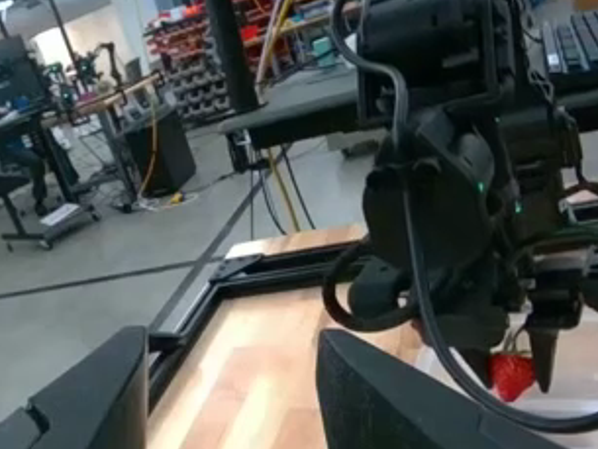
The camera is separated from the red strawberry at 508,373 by 41 centimeters.
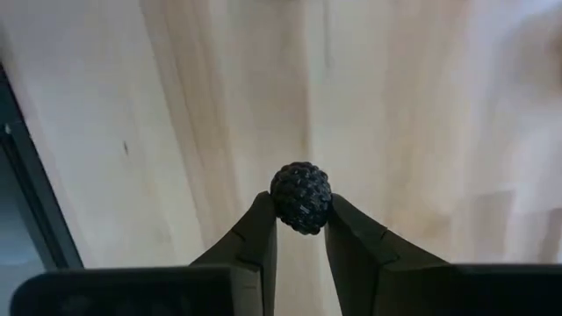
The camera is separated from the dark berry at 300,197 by 9 centimeters.
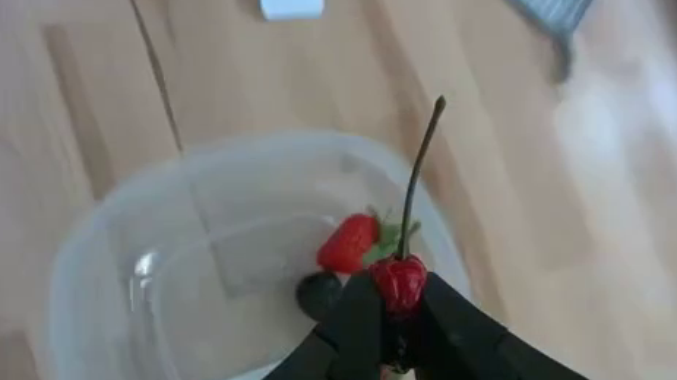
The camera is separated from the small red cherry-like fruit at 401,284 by 9 centimeters.
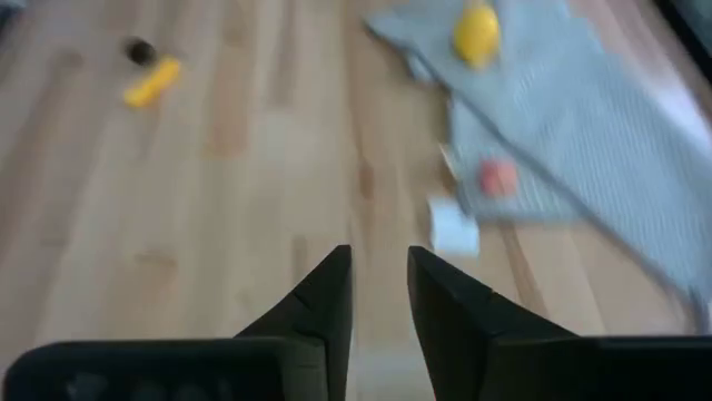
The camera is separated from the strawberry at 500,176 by 29 centimeters.
